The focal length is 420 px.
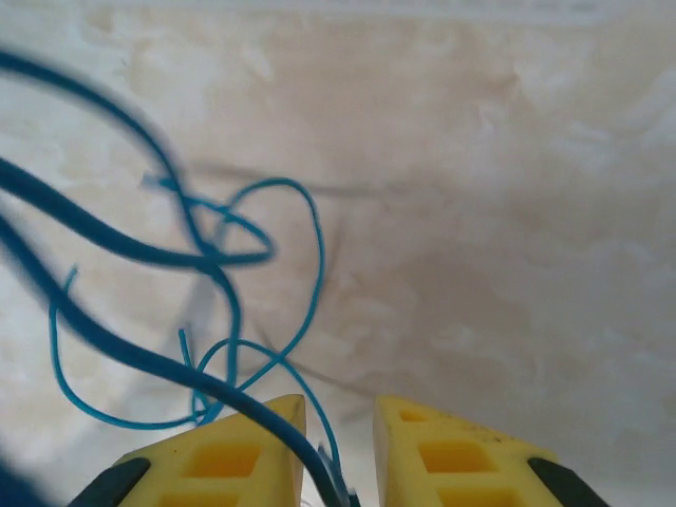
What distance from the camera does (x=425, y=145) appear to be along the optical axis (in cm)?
14.1

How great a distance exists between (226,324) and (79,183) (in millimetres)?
78

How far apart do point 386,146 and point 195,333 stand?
0.091m

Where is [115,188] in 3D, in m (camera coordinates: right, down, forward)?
(-0.082, -0.026, 0.152)

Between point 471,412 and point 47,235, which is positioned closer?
point 471,412

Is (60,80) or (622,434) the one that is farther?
(60,80)

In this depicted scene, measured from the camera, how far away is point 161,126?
0.153 meters

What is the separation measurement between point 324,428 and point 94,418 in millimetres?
80

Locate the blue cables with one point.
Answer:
[216, 257]

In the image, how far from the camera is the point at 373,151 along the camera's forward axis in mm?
143

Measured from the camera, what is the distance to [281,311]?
0.457 feet

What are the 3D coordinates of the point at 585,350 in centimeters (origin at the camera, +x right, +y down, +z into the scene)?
(7.7, 2.9, 12.7)

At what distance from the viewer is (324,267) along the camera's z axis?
0.140m

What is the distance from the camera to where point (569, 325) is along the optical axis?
0.129 meters

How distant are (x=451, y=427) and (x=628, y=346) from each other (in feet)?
0.284

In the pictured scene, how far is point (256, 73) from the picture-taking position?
0.151 metres

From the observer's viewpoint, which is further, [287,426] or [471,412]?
[471,412]

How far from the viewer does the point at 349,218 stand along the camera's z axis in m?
0.141
